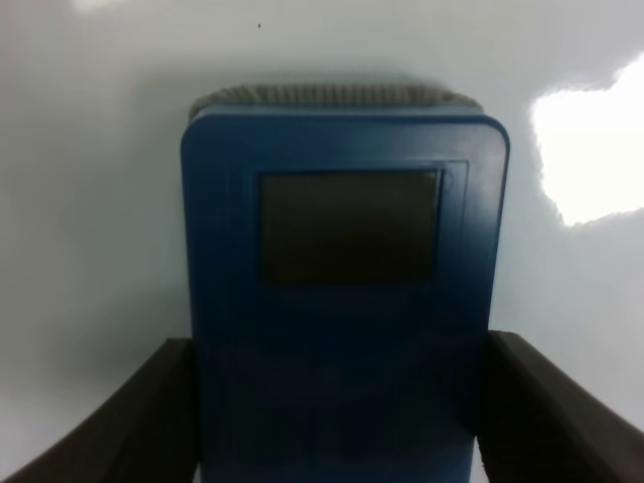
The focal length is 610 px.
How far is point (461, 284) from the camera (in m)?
0.106
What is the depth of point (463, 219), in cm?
10.3
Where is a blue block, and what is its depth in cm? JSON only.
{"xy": [343, 252], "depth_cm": 10.3}
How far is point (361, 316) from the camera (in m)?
0.106
